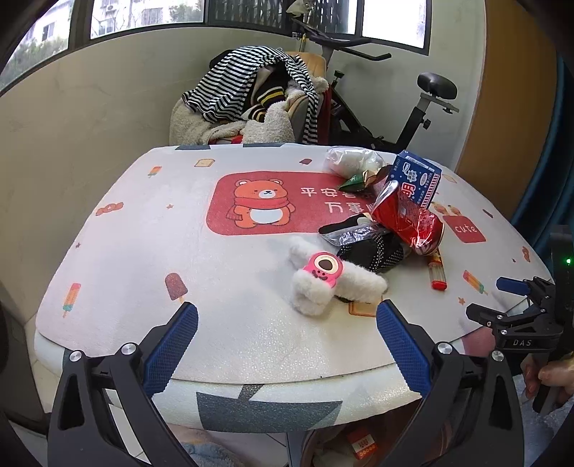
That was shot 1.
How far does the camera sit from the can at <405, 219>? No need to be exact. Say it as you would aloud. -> ten inches
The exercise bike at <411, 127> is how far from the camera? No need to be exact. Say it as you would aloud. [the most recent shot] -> thirty-three inches
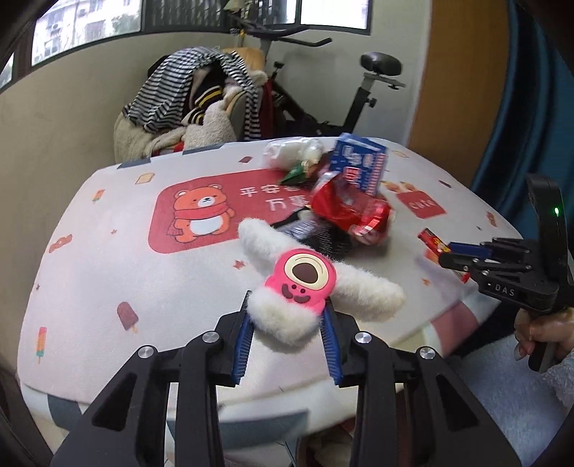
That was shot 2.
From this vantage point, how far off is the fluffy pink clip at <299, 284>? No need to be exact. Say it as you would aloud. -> four inches
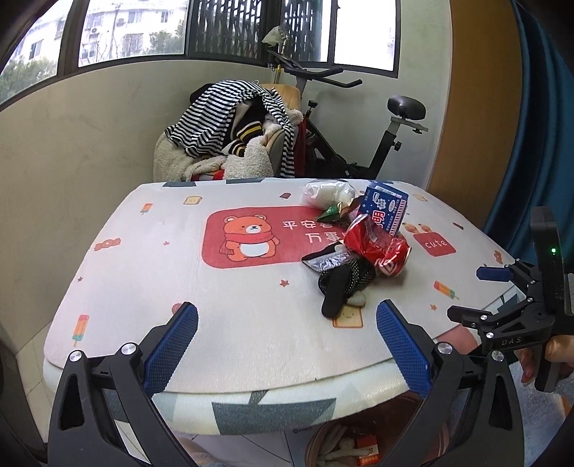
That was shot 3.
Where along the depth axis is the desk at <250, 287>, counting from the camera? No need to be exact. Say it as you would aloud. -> eleven inches
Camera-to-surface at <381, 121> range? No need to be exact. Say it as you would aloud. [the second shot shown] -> forty-two inches
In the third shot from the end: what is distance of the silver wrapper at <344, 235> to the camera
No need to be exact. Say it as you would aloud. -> nine inches
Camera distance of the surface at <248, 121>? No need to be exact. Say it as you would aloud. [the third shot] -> thirty-one inches
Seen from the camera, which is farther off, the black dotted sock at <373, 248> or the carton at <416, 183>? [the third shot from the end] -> the carton
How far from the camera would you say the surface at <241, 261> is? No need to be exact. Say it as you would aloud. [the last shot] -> thirteen inches
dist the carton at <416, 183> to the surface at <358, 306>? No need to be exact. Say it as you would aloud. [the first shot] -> eight inches
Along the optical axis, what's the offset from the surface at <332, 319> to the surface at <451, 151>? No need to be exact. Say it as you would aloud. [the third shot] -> thirteen inches
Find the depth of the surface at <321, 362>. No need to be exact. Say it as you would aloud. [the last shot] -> eight inches
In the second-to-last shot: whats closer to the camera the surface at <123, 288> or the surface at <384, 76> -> the surface at <123, 288>
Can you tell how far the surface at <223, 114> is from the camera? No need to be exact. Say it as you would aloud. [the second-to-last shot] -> twenty-three inches
